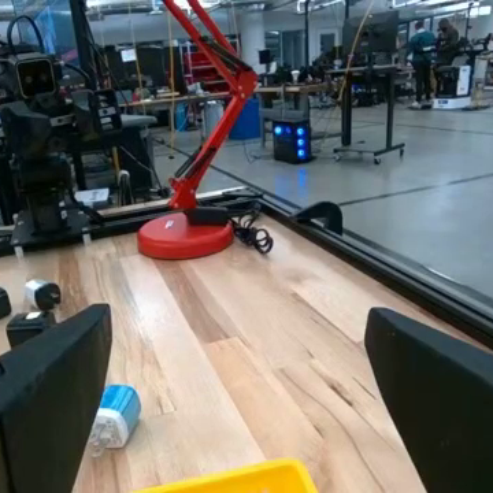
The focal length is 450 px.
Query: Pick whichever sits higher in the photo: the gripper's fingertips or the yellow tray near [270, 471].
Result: The gripper's fingertips.
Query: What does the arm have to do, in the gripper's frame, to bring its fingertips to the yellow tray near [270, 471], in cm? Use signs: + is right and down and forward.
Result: 2.6, 13.1, 7.7
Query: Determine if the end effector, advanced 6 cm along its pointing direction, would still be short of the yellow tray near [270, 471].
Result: Yes.
